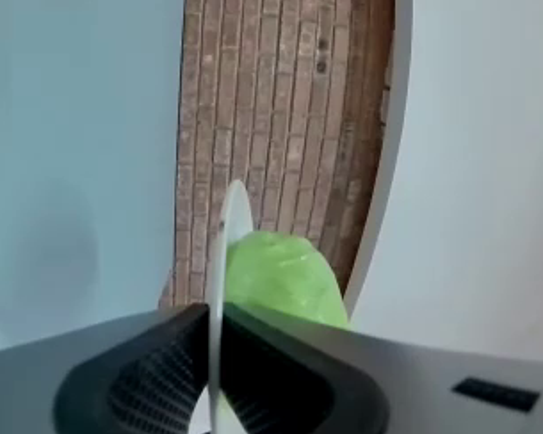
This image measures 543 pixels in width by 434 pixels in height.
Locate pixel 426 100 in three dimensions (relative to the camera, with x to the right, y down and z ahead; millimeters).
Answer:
(470, -324, 723)

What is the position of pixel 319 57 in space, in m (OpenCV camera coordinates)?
(0.164, -0.477, 0.743)

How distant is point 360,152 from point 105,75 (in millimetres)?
806

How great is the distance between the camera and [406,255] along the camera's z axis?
3.025ft

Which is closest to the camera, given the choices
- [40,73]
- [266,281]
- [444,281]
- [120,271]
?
[266,281]

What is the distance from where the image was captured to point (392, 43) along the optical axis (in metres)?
0.75

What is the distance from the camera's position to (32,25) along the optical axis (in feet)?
0.38

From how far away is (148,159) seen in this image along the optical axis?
0.49 meters

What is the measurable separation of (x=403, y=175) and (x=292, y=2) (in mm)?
615

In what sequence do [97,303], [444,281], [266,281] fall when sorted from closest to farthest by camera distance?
[266,281], [97,303], [444,281]

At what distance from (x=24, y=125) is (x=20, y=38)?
0.216 feet

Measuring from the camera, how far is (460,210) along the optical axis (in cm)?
89.3

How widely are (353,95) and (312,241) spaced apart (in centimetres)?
51.3

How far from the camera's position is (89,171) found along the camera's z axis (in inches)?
10.01

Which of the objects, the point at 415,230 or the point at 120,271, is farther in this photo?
the point at 415,230

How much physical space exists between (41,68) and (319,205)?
34.19 inches

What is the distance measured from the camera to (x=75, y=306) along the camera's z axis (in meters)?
0.25

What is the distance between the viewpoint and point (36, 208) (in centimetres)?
16.7

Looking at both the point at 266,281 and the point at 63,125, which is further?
the point at 63,125

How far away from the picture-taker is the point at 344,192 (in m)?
0.93

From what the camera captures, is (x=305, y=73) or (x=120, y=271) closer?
(x=120, y=271)

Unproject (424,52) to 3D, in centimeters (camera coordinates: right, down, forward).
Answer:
(46.5, -45.1, 66.6)

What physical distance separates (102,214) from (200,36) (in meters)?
0.63
